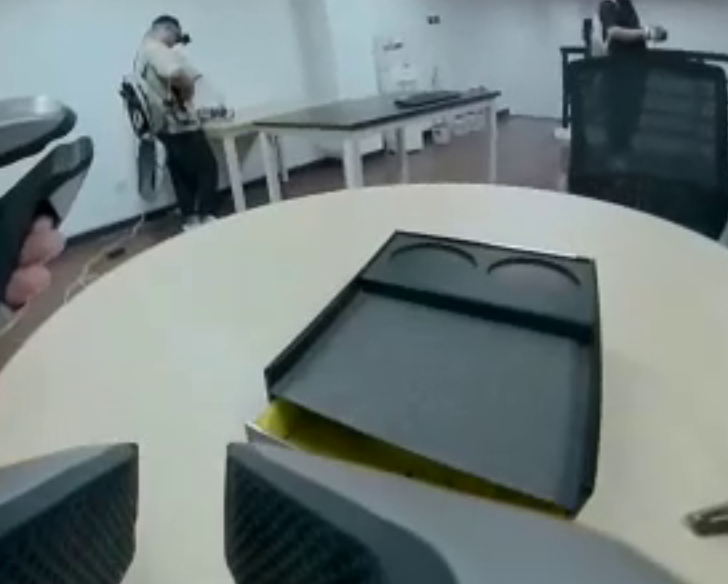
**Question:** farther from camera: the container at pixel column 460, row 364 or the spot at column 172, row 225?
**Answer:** the spot at column 172, row 225

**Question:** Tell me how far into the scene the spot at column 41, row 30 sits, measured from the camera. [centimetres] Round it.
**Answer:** 167 centimetres

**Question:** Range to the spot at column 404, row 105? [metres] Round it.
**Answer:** 1.93 metres

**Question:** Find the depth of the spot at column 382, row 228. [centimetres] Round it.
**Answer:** 67 centimetres

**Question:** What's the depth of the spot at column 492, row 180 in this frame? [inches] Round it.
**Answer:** 96 inches

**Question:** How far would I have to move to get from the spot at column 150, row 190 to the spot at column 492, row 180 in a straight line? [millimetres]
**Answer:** 2164 millimetres

